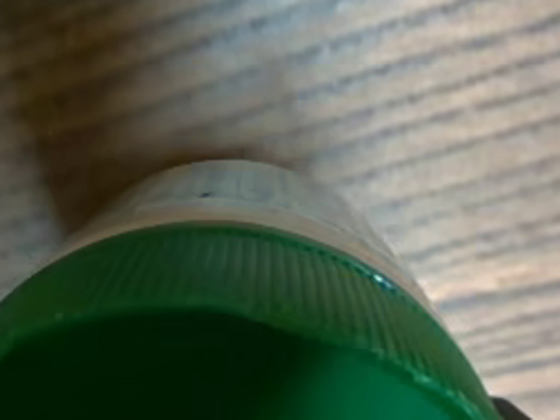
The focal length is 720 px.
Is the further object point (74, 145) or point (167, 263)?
point (74, 145)

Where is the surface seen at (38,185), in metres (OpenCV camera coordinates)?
(-0.051, -0.005, 0.149)

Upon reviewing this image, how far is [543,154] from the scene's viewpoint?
0.169 meters

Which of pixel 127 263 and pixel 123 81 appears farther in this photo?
pixel 123 81

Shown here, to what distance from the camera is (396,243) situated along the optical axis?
17.0 centimetres

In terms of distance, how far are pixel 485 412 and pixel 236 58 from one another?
0.099 meters

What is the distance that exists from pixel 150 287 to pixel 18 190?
3.85 inches

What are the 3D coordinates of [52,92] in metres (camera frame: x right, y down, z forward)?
(-0.047, -0.024, 0.142)

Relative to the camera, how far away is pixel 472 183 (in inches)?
6.62

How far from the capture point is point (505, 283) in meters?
0.180

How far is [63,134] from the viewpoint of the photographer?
0.479ft

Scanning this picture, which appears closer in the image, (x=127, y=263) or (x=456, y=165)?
(x=127, y=263)

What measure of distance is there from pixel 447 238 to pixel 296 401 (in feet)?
0.388

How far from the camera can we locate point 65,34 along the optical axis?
0.456ft

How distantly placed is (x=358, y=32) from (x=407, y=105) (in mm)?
20

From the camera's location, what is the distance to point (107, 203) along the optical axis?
0.501ft

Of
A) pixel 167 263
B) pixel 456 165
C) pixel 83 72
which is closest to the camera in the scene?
pixel 167 263

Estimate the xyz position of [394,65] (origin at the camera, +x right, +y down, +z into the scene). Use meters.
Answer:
(0.024, -0.030, 0.155)

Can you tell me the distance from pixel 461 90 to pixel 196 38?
58mm

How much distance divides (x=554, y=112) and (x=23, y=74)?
114 mm

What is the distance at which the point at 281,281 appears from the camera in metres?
0.068

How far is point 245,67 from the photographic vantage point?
0.148m

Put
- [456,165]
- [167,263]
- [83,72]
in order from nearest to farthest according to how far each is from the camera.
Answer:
[167,263] → [83,72] → [456,165]
